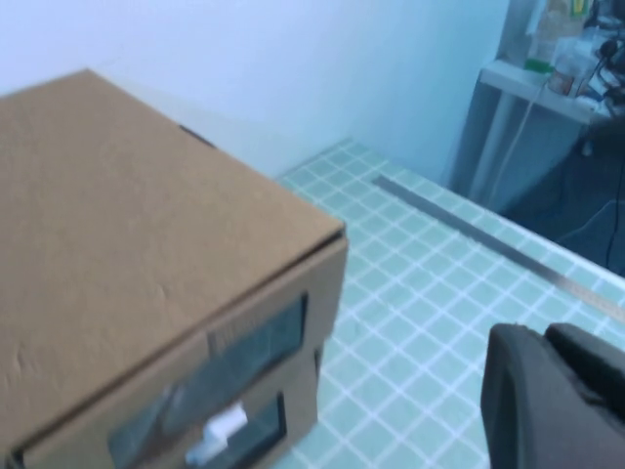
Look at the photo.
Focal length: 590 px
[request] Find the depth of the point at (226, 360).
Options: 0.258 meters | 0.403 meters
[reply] 0.403 meters
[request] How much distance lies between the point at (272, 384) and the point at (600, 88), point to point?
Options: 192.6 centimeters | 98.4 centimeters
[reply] 98.4 centimeters
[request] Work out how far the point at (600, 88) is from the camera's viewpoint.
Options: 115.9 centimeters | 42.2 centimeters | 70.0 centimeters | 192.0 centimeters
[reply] 115.9 centimeters
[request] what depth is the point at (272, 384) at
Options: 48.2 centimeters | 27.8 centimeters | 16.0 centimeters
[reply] 48.2 centimeters
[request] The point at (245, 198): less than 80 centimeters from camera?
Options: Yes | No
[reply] Yes
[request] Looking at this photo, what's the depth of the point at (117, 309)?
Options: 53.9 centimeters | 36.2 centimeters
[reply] 36.2 centimeters
